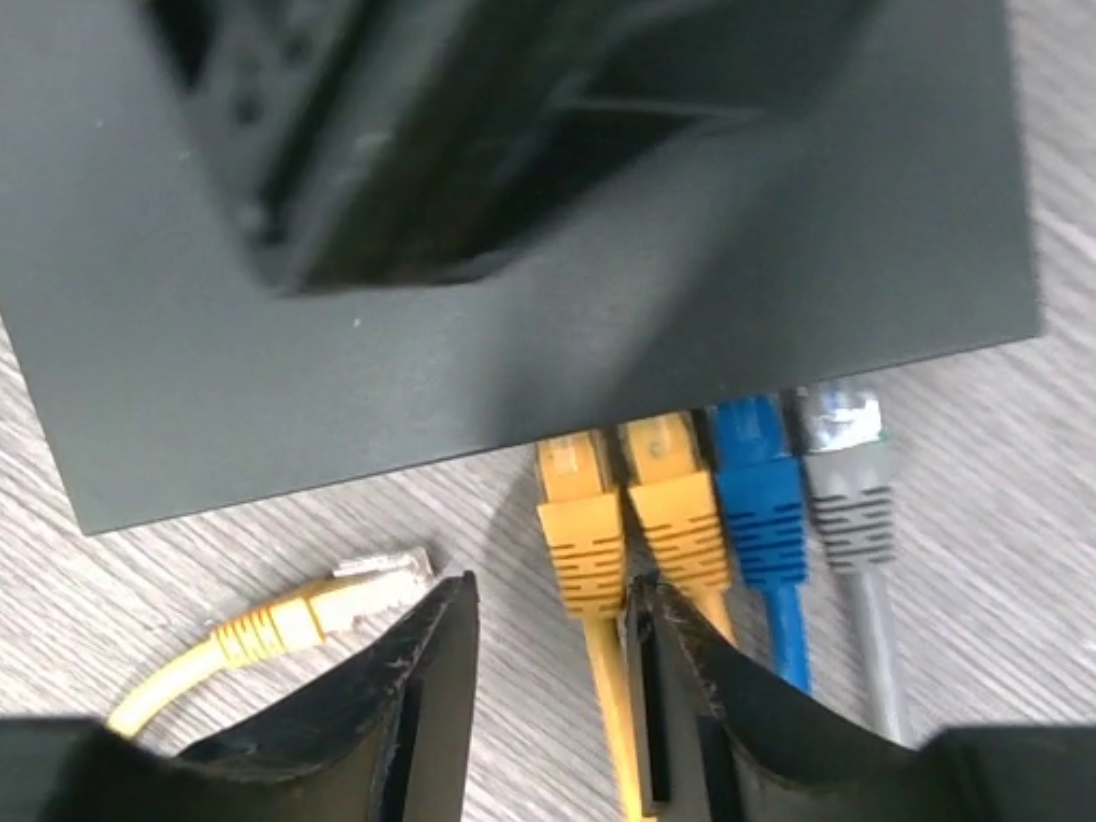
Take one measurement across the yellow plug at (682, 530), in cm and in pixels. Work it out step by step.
Physical span ~ 1.2 cm
Opposite edges: (646, 539), (719, 522)
Span in pixels = sqrt((719 - 646)**2 + (539 - 522)**2) = 75 px
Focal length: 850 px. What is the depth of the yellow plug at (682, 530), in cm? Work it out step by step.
Distance = focal length * physical span / span in pixels = 850 * 1.2 / 75 = 13.6 cm
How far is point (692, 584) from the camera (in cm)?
14.3
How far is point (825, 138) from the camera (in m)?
0.11
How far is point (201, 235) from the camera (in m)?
0.13
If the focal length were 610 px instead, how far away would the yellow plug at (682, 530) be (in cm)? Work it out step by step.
Distance = focal length * physical span / span in pixels = 610 * 1.2 / 75 = 9.8 cm
